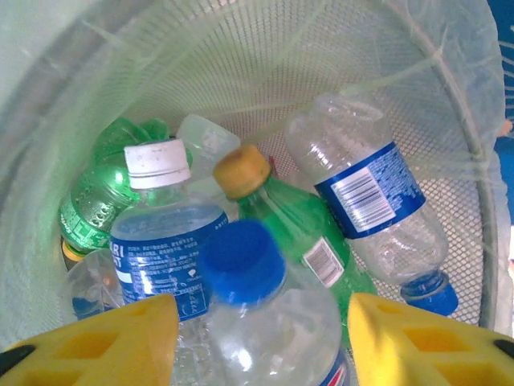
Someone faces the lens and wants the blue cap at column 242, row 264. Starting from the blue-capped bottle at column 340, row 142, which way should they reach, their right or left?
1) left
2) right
2
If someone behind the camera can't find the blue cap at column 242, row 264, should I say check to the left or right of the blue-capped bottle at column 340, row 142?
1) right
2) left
2
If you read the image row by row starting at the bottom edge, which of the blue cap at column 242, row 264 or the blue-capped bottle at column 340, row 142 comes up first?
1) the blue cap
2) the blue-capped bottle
1
